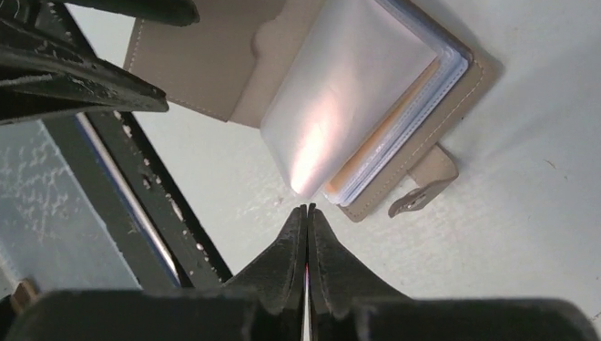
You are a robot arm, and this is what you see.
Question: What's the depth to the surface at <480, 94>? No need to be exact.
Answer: 16 cm

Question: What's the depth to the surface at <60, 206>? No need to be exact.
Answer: 44 cm

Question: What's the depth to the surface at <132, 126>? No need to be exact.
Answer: 32 cm

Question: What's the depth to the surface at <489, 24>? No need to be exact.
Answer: 15 cm

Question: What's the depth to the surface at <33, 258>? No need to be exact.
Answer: 56 cm

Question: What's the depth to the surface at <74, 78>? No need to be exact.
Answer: 14 cm

